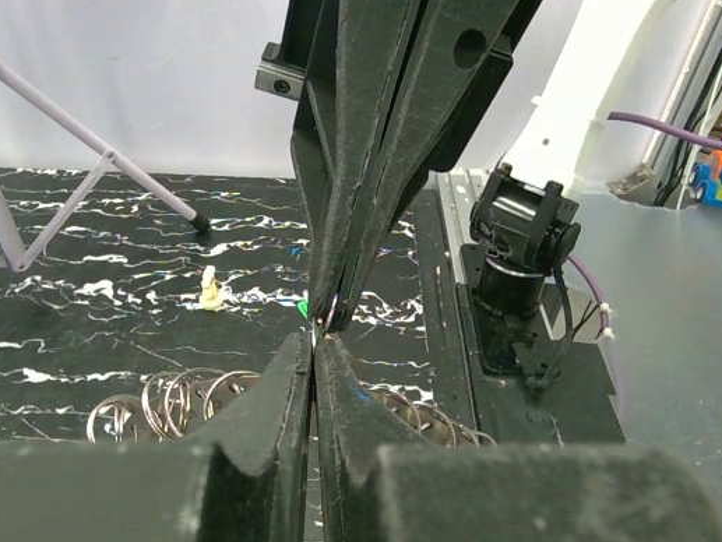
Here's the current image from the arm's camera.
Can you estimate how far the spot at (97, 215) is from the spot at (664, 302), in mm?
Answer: Somewhere around 675 millimetres.
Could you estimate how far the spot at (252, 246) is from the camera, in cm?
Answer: Somewhere near 64.3 centimetres.
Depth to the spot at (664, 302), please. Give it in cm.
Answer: Its depth is about 60.9 centimetres.
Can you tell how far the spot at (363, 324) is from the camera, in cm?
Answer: 55.0 centimetres, roughly.
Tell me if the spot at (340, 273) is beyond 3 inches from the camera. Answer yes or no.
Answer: yes
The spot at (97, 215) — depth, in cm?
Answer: The spot at (97, 215) sits about 67.6 centimetres away.
